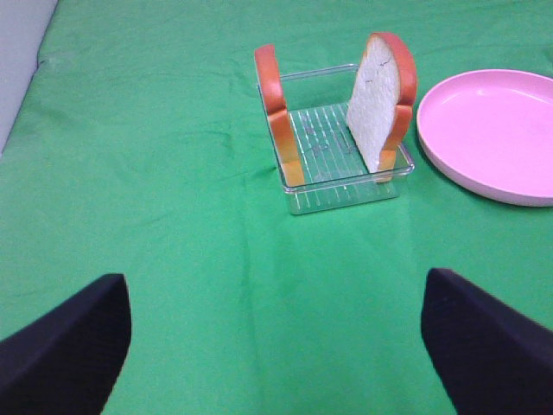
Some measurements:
if the hand moves 20 cm straight ahead, does it still fall short of the bread slice seen at (378,117)
A. No
B. Yes
B. Yes
Is it a move to the right to line the TCP up with the bread slice seen at (378,117)?
A. Yes
B. No
A. Yes
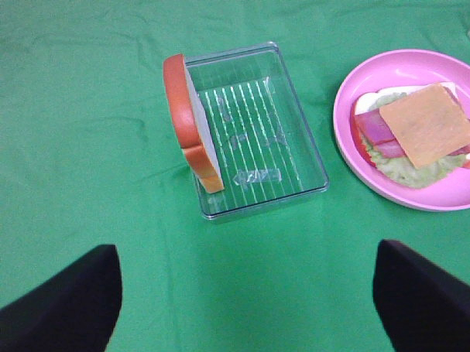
if the hand moves 9.5 cm straight ahead, does it still fall short of the bread slice seen at (188,115)
A. Yes
B. No
A. Yes
Is it a move to the right to line the TCP up with the plate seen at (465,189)?
A. No
B. Yes
B. Yes
